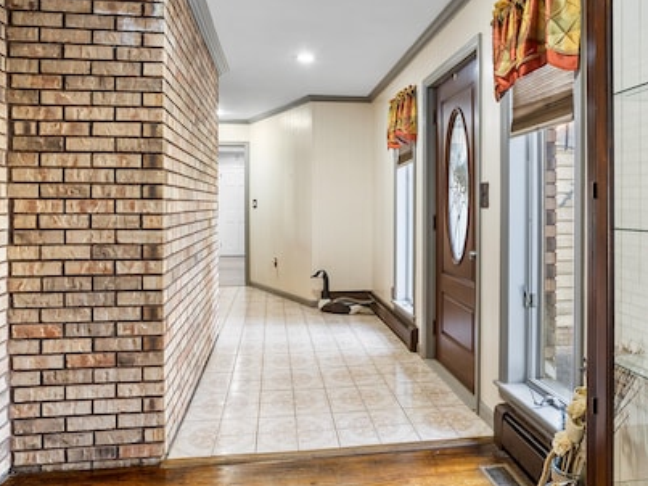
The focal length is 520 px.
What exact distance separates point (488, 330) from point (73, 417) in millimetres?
2198

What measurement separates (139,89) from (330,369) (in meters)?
2.48

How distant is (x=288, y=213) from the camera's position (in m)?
6.97

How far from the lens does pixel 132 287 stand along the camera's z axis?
8.64 ft

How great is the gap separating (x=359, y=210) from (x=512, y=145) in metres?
3.82

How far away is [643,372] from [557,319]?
4.55 ft

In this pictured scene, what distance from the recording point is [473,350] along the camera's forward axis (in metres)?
3.31

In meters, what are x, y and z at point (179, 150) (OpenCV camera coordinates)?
(-0.84, -0.55, 3.09)

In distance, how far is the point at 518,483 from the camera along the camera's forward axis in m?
2.38

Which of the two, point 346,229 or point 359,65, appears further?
point 346,229

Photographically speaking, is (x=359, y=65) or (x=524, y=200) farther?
(x=359, y=65)

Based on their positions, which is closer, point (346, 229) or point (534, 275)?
point (534, 275)

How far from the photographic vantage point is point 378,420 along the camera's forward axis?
3.10 m

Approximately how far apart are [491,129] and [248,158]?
5.53 meters

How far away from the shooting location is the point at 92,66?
8.32 ft

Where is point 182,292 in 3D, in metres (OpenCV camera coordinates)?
(-0.84, 0.28, 3.22)

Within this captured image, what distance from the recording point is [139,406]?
105 inches

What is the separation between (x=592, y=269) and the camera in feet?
4.18

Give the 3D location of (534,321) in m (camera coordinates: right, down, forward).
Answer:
(1.12, 0.41, 2.73)

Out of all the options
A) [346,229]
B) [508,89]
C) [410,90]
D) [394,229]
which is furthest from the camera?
[346,229]

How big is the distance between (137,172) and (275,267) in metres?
4.80

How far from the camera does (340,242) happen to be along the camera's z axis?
640 centimetres

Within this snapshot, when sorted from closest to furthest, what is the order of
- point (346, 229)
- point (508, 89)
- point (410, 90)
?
point (508, 89) → point (410, 90) → point (346, 229)
